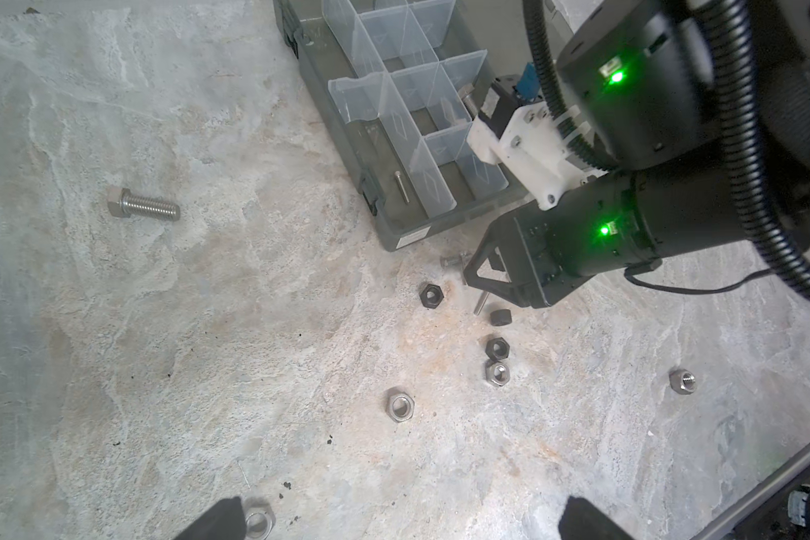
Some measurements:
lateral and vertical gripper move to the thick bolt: 21.9 centimeters left, 3.7 centimeters up
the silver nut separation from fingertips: 23.2 centimeters
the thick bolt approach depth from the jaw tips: 24.3 centimeters
